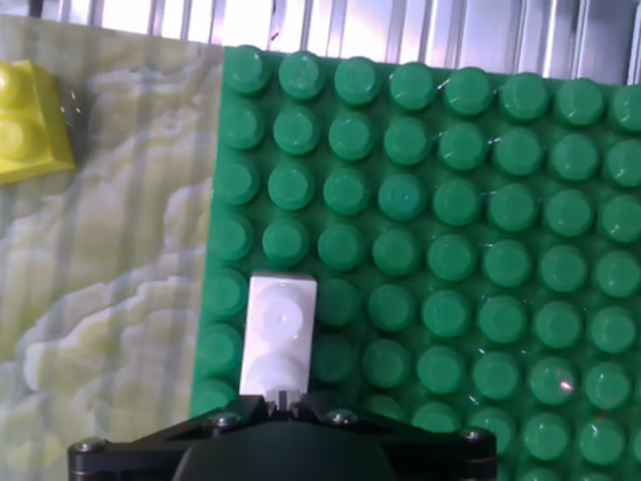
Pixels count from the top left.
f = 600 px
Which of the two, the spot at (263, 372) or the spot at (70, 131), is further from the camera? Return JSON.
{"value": "spot at (70, 131)"}
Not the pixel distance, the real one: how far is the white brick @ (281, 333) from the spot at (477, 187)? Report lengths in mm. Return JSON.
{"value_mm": 153}
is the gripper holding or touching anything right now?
it looks like it's gripping or touching the near end of a white brick.
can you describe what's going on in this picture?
a dark gripper reaches in from the bottom edge, at a white toy brick over a green studded baseplate. a yellow brick sits off to the left on a pale, yellowish patterned surface. there's a shiny ridged metallic surface along the top.
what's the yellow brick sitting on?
the pale, yellowish patterned surface
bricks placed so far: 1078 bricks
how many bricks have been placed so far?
1078 bricks
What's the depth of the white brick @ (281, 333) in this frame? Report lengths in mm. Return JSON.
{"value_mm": 272}
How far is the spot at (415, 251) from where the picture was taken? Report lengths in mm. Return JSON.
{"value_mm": 342}
